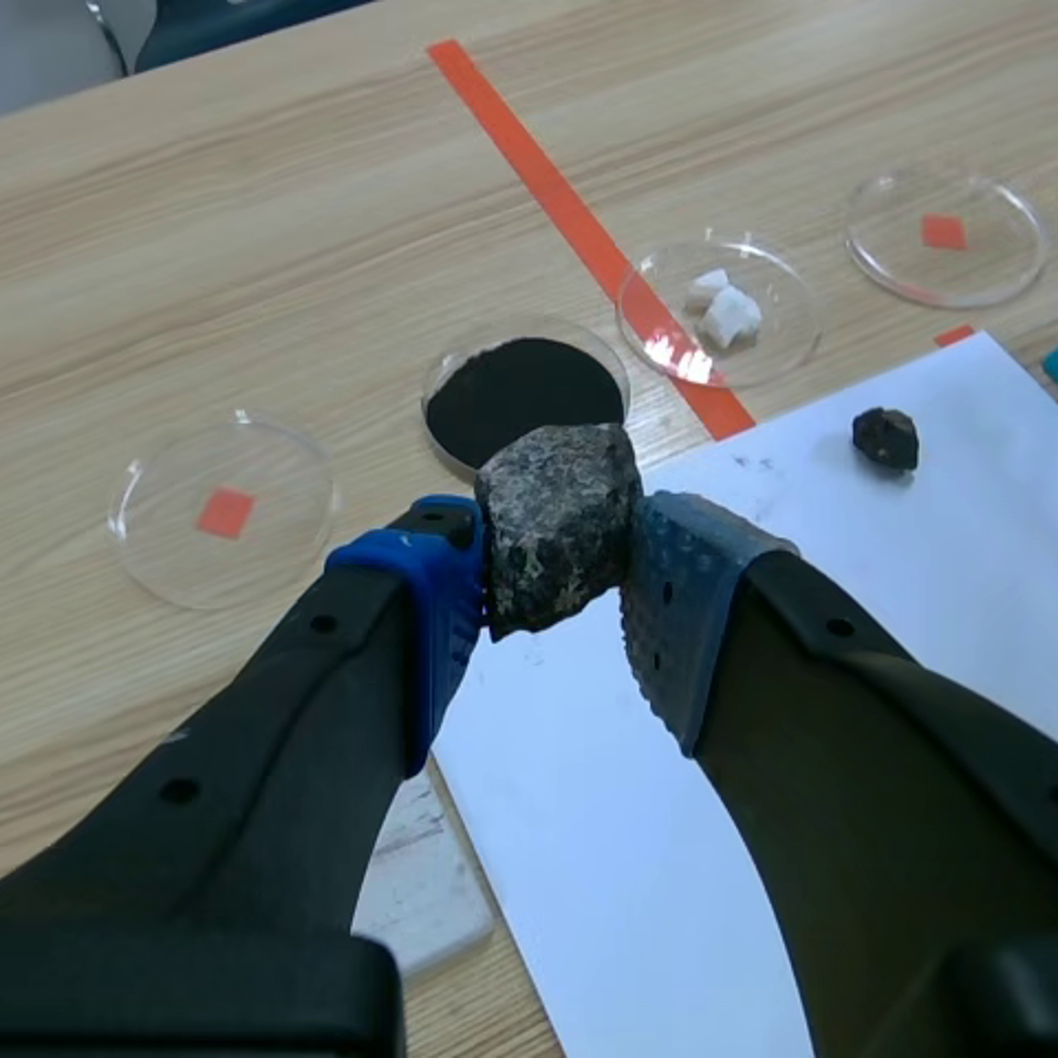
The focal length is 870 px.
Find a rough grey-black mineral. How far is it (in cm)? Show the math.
Pixel: (558, 494)
Opposite edges: (552, 426), (570, 614)
Size in the image = √((570 - 552)² + (614 - 426)²) = 189 px
Real size ≈ 3.3 cm
Distance = focal length × real size / size in the image = 870 × 3.3 / 189 = 15.2 cm
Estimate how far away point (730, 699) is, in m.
0.120
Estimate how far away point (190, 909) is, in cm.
6.6
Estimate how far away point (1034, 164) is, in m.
0.425
